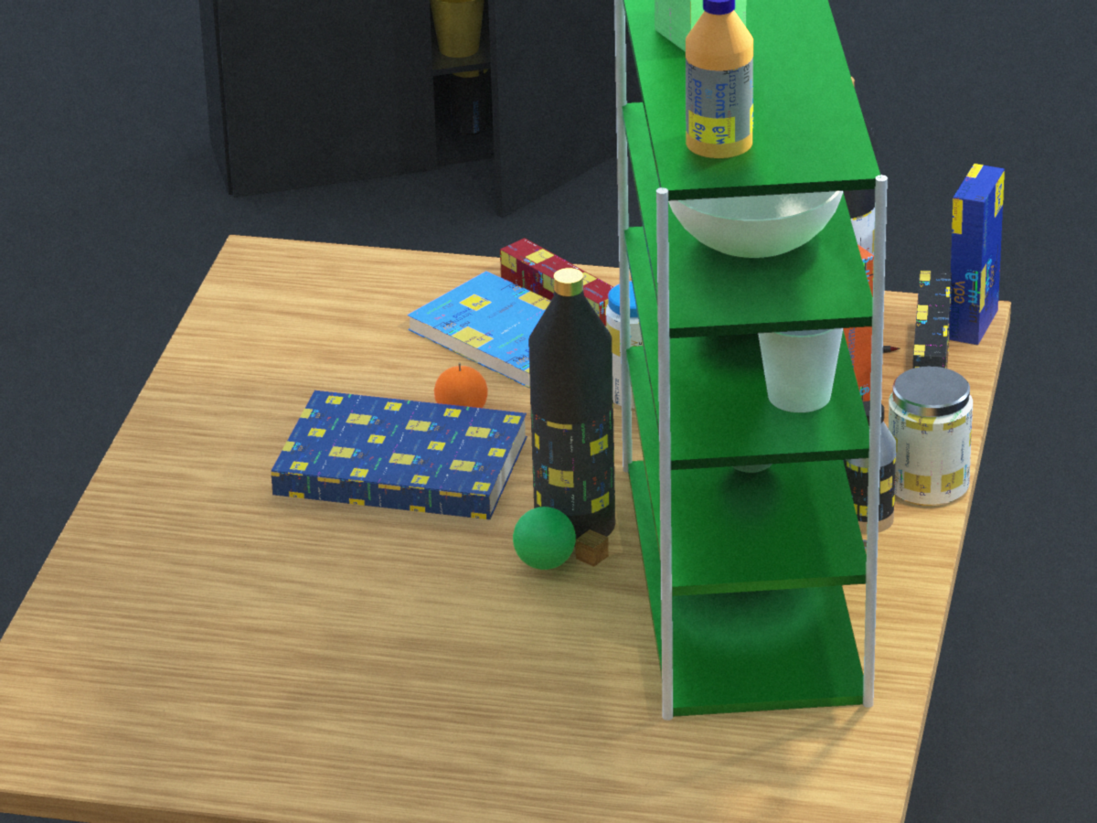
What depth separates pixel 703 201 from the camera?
146.05 inches

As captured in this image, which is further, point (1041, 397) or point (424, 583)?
point (1041, 397)

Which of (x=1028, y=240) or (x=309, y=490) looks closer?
(x=309, y=490)

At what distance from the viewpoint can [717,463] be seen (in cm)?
363.1

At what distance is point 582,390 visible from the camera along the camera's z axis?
3944 mm

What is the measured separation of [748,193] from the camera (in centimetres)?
347.3

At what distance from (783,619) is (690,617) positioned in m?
0.097

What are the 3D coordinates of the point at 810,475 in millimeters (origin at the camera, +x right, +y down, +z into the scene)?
(268, 66, 3864)

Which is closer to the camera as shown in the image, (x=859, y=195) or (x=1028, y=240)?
(x=859, y=195)

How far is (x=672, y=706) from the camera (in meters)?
3.780

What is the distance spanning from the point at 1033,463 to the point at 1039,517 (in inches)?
5.30

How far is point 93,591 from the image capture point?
13.129 ft

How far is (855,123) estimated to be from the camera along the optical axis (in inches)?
140.33

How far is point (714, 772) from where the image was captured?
371.4 centimetres

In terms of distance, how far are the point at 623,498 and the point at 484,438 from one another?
0.175 metres

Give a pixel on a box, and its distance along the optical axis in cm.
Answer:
(975, 253), 431.0 cm

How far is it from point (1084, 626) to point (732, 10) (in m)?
1.730

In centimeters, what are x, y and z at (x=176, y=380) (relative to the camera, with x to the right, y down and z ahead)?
(-42.9, -3.5, 435.3)
